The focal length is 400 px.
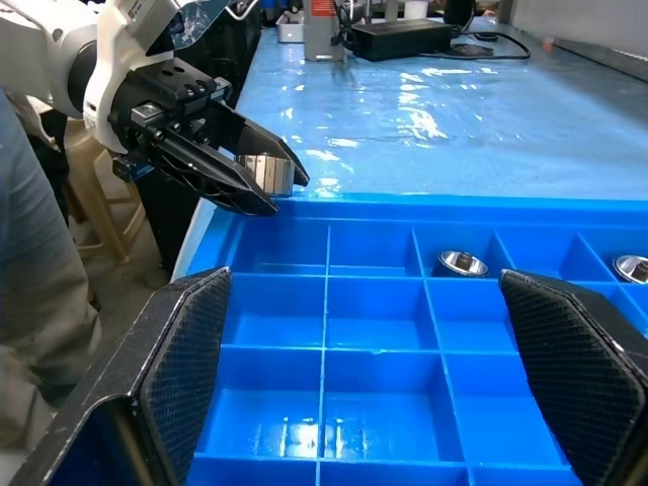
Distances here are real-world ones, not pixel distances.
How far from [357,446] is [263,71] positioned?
664mm

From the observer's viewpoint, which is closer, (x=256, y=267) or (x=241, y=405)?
(x=241, y=405)

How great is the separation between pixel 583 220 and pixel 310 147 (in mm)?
272

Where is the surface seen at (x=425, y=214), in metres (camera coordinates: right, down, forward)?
(0.065, -0.017, 0.237)

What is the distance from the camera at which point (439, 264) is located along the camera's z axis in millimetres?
239

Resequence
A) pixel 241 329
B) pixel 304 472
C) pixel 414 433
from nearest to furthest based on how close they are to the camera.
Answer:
pixel 304 472, pixel 414 433, pixel 241 329

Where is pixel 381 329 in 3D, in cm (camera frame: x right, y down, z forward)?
(3.6, 4.9, 22.2)

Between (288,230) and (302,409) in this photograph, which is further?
(288,230)

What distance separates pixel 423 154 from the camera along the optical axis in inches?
16.31

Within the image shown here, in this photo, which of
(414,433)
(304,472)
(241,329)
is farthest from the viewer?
(241,329)

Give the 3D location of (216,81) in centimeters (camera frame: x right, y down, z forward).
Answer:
(-6.1, -9.7, 23.7)

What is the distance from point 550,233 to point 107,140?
26.1 cm

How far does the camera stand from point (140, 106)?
20.1 centimetres

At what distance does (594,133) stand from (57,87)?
53.8cm

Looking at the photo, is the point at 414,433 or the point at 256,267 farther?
the point at 256,267

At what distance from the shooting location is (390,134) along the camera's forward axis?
1.500ft

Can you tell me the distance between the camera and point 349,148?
1.397ft

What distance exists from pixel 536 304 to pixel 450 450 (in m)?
0.10

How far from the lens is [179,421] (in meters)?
0.07

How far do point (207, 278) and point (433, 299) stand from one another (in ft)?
0.51

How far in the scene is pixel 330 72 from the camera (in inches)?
27.21

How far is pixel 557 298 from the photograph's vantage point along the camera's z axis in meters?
0.08

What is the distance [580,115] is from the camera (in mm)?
510
